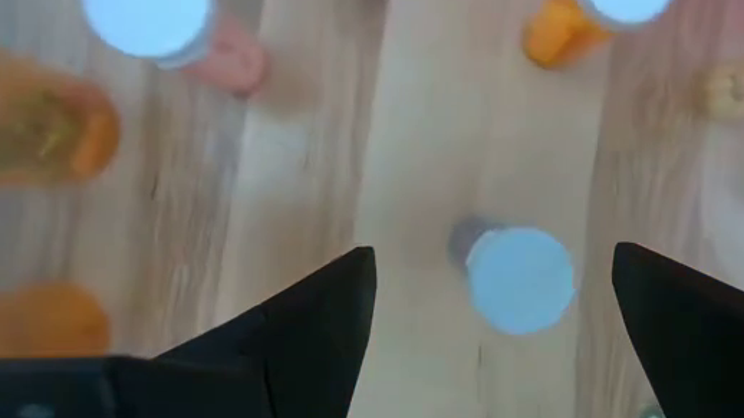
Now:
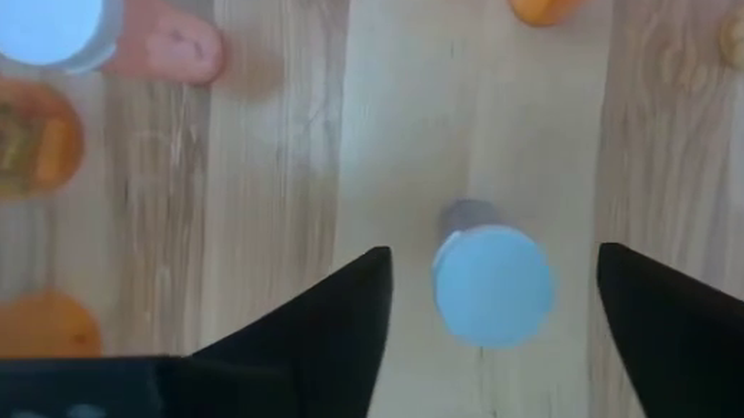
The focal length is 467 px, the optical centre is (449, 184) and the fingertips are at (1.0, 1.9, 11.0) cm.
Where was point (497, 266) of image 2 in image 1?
[526, 261]
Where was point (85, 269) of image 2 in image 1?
[102, 262]
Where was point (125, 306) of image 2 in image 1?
[138, 301]
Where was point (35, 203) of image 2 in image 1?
[60, 195]
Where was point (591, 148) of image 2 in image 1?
[585, 178]
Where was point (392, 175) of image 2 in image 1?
[409, 190]
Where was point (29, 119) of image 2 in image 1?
[75, 113]
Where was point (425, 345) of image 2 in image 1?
[428, 349]
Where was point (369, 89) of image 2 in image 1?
[395, 111]
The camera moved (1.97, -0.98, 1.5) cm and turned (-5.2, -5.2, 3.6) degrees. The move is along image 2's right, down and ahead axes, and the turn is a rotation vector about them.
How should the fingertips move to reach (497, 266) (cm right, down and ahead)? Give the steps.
Same point in image 1: (526, 261)
Lens distortion: small
Without the rotation = (526, 261) rotated by (5.2, 5.2, -3.6) degrees = (573, 213)
Disparity in x = 573 - 497 = 76 px
Pixels from centre = 573 - 449 = 124 px
Depth = (focal length * move right - pixels from centre * move ahead) / disparity = (467 * 1.97 - 124 * 1.5) / 76 = (919.99 - 186) / 76 = 733.99 / 76 = 9.7 cm
Right of the camera = (x - centre x) * depth / focal length = (497 - 449) * 9.7 / 467 = 1.0 cm
Down from the camera = (y - centre y) * depth / focal length = (266 - 184) * 9.7 / 467 = 1.7 cm
Offset = (right, down, depth) - fingertips = (1.0, 1.7, 9.7) - (1.0, 1.9, 11.0) = (0.0, -0.2, -1.3) cm
Is that point where the fingertips would close? yes
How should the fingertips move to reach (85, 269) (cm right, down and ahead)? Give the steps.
Same point in image 1: (102, 262)
Lens distortion: small
Without the rotation = (102, 262) rotated by (5.2, 5.2, -3.6) degrees = (171, 234)
Disparity in x = 171 - 85 = 86 px
Pixels from centre = 171 - 449 = -278 px
Depth = (focal length * move right - pixels from centre * move ahead) / disparity = (467 * 1.97 - (-278) * 1.5) / 86 = (919.99 - (-417)) / 86 = 1336.99 / 86 = 15.5 cm
Right of the camera ≈ -12.2 cm
Down from the camera ≈ 2.9 cm
Offset = (right, down, depth) - fingertips = (-12.2, 2.9, 15.5) - (1.0, 1.9, 11.0) = (-13.2, 1.0, 4.5) cm
Is that point where the fingertips would close? no
